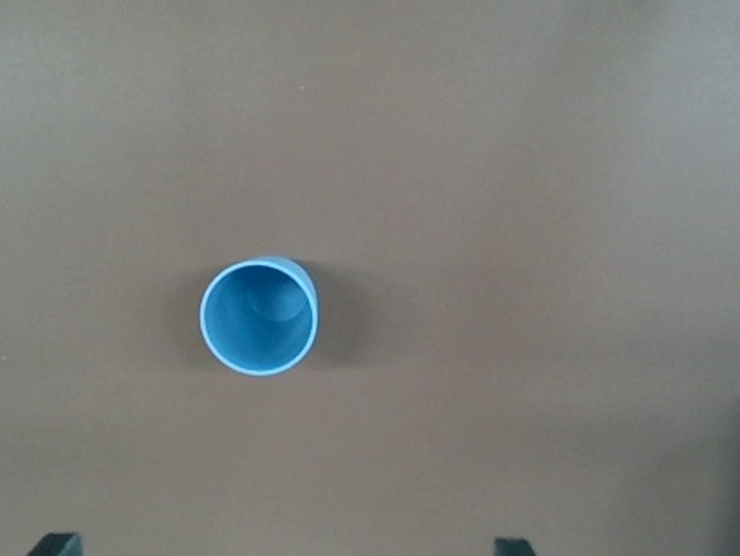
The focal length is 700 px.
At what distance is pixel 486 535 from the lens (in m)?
0.60

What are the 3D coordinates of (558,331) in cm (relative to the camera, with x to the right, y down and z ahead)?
(15.4, 4.4, 57.6)

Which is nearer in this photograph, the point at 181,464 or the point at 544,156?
the point at 544,156

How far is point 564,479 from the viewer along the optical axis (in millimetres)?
596

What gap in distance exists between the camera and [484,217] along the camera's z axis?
0.56 meters

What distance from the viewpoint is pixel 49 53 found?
0.54 meters

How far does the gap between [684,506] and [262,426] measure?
1.207 feet

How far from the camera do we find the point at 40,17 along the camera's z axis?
535 mm

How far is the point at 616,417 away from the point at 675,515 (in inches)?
4.13

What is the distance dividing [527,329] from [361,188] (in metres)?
0.18

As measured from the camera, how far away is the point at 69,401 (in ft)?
1.91

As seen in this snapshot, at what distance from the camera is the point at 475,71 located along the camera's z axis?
54.5 centimetres

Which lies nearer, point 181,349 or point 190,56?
point 190,56

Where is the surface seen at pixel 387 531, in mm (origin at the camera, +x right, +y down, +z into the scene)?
(15, 221, 602)

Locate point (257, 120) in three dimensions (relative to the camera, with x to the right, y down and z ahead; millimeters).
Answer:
(-89, -124, 549)

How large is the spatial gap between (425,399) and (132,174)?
0.30 metres

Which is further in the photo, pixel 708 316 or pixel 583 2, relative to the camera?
pixel 708 316

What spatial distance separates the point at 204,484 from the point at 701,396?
42.6cm

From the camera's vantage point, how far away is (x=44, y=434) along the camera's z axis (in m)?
0.59

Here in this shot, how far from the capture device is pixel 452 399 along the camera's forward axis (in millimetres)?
585

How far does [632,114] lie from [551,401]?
0.24m
